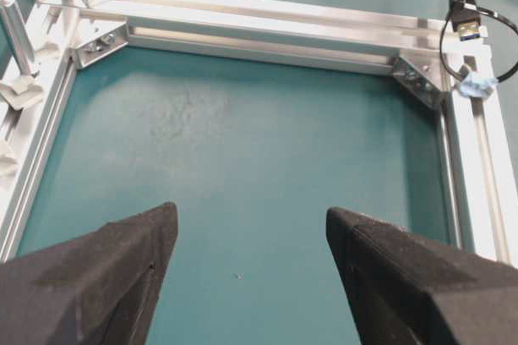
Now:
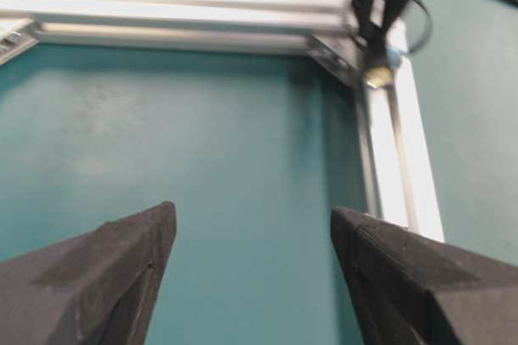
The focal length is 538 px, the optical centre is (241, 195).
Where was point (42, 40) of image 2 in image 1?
[131, 42]
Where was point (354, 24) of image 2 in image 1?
[444, 48]
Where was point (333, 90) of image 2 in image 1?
[415, 111]
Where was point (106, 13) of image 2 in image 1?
[198, 21]
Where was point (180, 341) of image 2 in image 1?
out of view
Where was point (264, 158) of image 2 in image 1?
[345, 174]
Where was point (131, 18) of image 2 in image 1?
[222, 27]
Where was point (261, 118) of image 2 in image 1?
[343, 134]
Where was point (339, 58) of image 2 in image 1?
[424, 80]
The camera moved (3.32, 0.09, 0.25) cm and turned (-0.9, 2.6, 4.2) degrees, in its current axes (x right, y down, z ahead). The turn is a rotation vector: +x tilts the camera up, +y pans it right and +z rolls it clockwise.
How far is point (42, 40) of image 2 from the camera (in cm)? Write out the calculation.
Same point in image 1: (131, 42)
Lens distortion: small
Without the rotation = (131, 42) rotated by (0.9, -2.6, -4.2) degrees = (93, 41)
Shift in x = 93 − 42 = 51 px
Pixels from centre = 93 − 241 = -148 px
Depth = (focal length × move right − pixels from centre × move ahead) / shift = (538 × 3.32 − (-148) × 0.25) / 51 = (1786.16 − (-37)) / 51 = 1823.16 / 51 = 35.7 cm
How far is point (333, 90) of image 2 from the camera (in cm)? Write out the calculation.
Same point in image 1: (415, 111)
Lens distortion: small
Without the rotation = (415, 111) rotated by (0.9, -2.6, -4.2) degrees = (382, 92)
Shift in x = 382 − 333 = 49 px
Pixels from centre = 382 − 241 = 141 px
Depth = (focal length × move right − pixels from centre × move ahead) / shift = (538 × 3.32 − 141 × 0.25) / 49 = (1786.16 − 35.25) / 49 = 1750.91 / 49 = 35.7 cm
